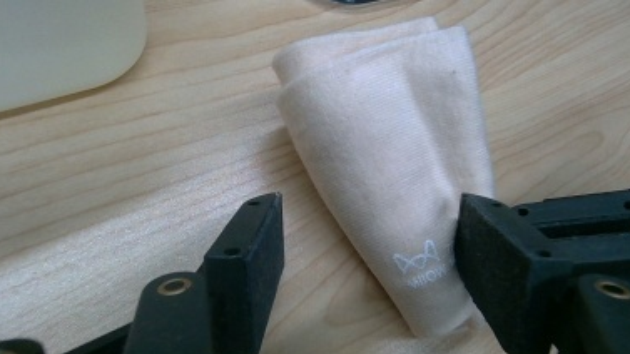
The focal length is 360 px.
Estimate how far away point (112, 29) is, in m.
0.10
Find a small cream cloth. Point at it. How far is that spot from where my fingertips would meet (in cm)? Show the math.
Where the fingertips would meet: at (366, 224), depth ~ 11.4 cm
Small cream cloth: at (378, 104), depth ~ 9.3 cm
Ahead = object depth - fingertip depth = 9.3 - 11.4 = -2.1 cm
Right of the fingertips ~ 0.1 cm
Down from the fingertips ~ -3.2 cm
Straight-line distance = sqrt(ahead**2 + right**2 + down**2) = sqrt((-2.1)**2 + 0.1**2 + (-3.2)**2) = 3.8 cm
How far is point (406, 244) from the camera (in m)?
0.10
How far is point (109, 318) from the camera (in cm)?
9.1
